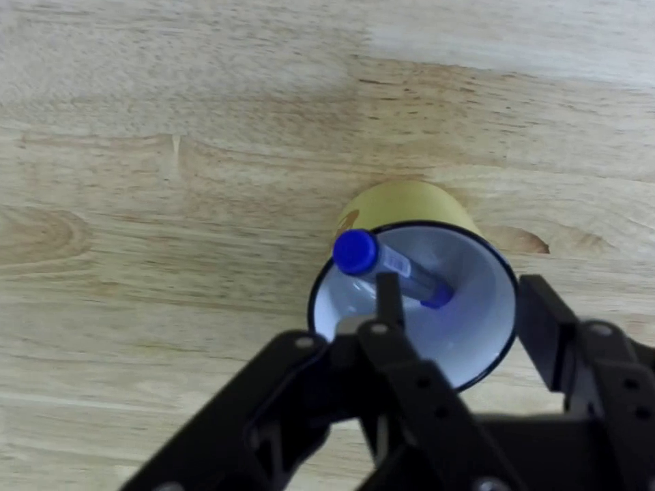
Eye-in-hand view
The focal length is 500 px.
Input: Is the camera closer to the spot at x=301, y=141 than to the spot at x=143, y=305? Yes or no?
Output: yes
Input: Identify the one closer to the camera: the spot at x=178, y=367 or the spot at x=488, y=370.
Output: the spot at x=488, y=370
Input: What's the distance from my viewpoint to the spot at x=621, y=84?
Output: approximately 25.6 centimeters
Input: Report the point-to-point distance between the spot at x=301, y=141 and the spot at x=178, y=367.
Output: approximately 17.9 centimeters
